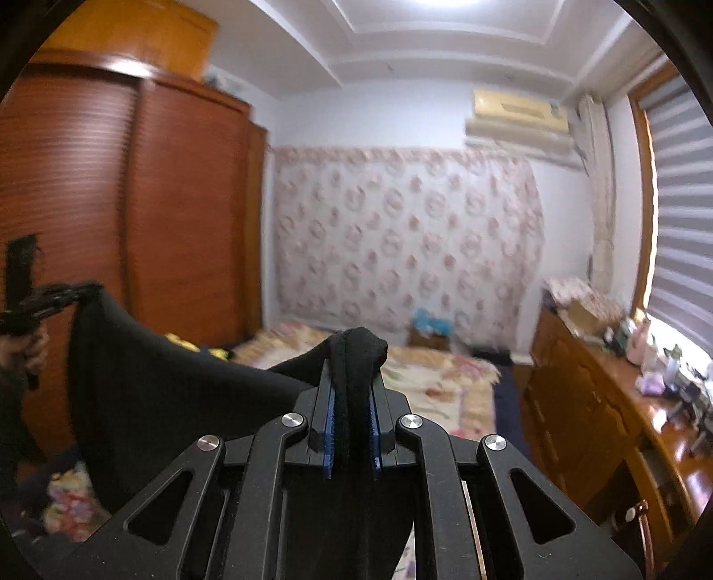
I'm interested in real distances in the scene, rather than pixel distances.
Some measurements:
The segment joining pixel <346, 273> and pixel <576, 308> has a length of 180cm.
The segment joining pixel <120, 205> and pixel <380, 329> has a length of 207cm.
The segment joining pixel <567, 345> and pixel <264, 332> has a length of 188cm.
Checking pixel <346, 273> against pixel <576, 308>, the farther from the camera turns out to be pixel <346, 273>.
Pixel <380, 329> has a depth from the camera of 234cm.
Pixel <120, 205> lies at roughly 75cm from the camera.
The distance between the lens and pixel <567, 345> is 127cm.
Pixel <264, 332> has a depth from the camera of 162cm.
